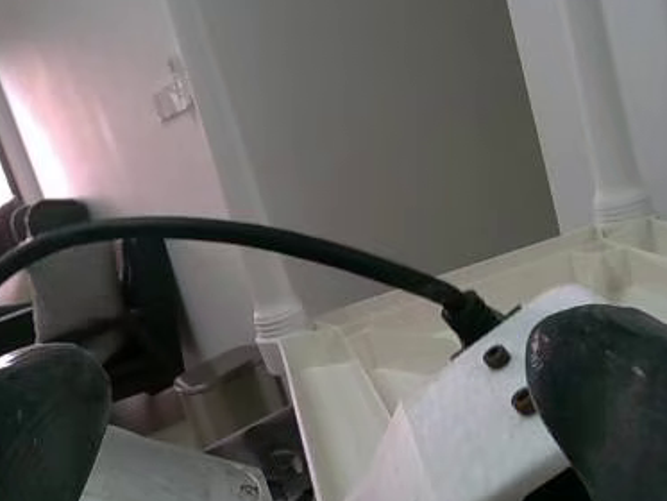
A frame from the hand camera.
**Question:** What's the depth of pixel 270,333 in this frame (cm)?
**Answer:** It's 69.8 cm away.

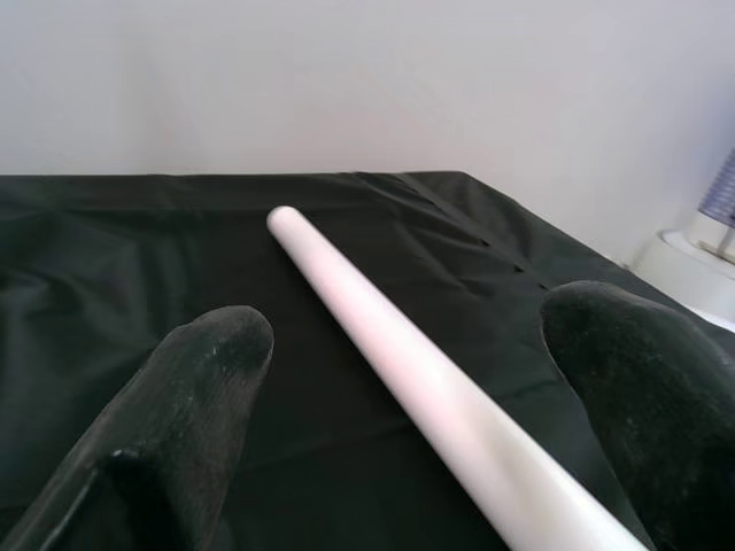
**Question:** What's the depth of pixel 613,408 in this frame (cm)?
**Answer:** It's 7.6 cm away.

